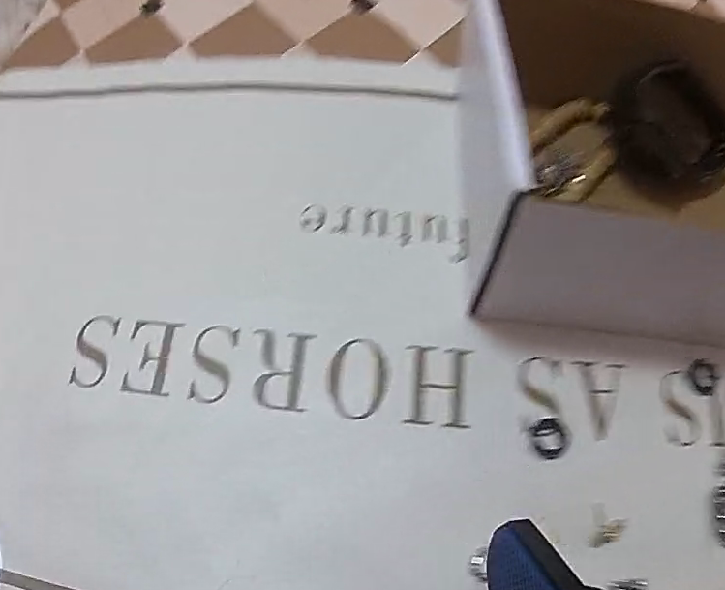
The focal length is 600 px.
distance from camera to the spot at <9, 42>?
295 millimeters

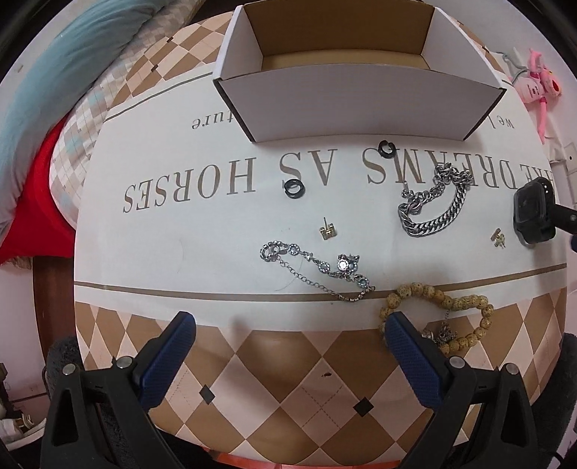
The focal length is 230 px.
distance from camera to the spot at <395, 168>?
146 millimeters

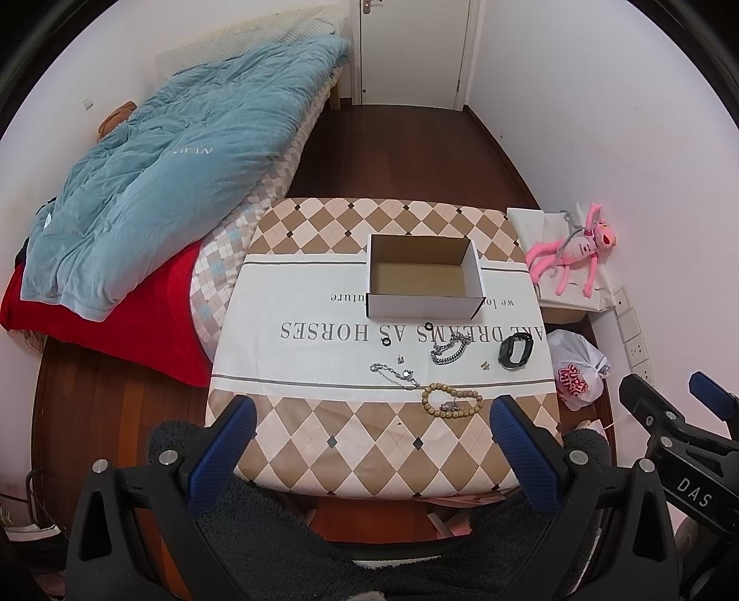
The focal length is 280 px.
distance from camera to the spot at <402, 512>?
658 millimeters

